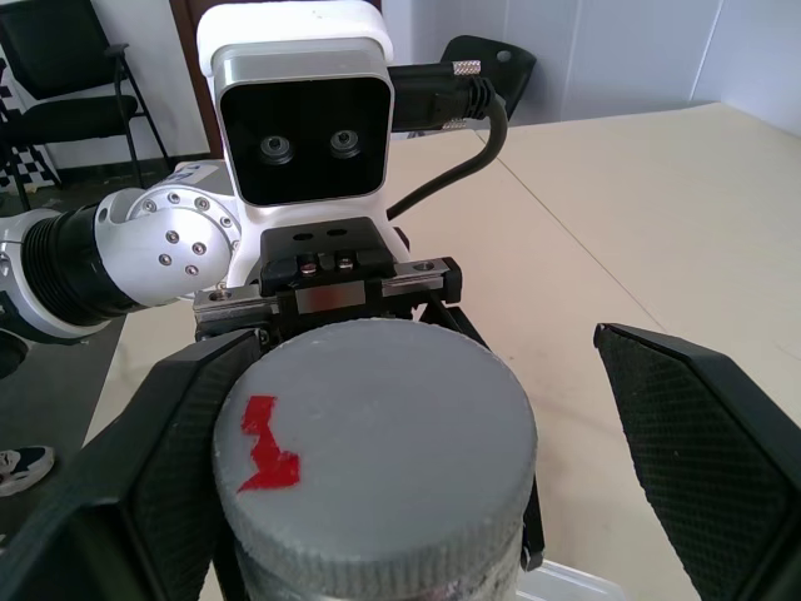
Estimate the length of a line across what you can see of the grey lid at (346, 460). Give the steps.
True size ≈ 4.4 cm
Endpoints: (213, 460), (535, 460)
Size in pixels = 535 − 213 = 322 px
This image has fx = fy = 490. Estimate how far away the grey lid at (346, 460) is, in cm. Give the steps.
Depth = focal length × true size ÷ size in pixels = 490 × 4.4 ÷ 322 = 6.7 cm
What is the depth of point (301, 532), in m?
0.06
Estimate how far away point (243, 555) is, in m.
0.07
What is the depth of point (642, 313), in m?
0.37
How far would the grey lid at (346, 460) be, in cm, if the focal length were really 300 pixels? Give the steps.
Depth = focal length × true size ÷ size in pixels = 300 × 4.4 ÷ 322 = 4.1 cm
